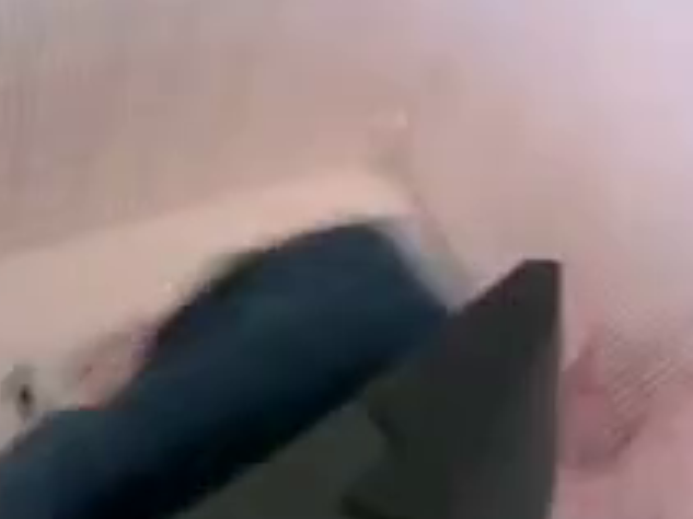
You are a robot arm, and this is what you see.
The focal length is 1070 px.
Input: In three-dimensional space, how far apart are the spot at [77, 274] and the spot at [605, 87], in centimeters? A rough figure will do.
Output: approx. 19 cm
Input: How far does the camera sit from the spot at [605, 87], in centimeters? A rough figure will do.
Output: approx. 34 cm
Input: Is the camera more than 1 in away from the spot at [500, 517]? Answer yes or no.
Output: yes
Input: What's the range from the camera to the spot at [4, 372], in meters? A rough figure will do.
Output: approx. 0.37 m
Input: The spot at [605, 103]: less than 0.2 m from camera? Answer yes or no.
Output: no
